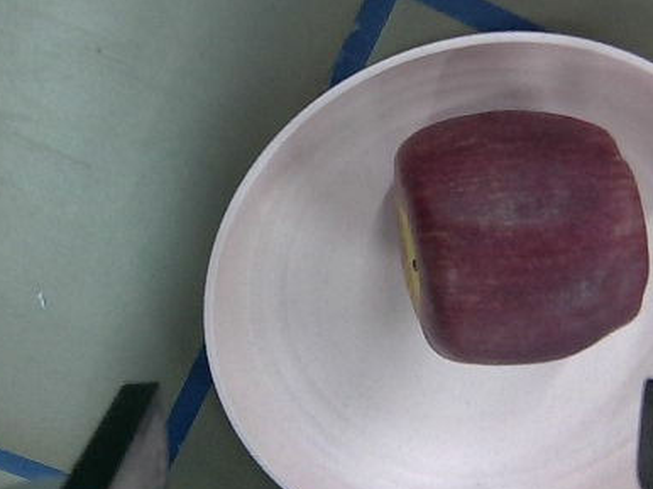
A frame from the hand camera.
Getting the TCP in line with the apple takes 3.4 centimeters right and 3.0 centimeters up.
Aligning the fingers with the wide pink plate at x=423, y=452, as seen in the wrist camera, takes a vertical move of 8.4 centimeters down.
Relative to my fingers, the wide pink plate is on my right.
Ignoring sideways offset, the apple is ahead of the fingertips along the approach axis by 5.8 centimeters.
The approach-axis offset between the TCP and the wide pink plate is 13.5 centimeters.
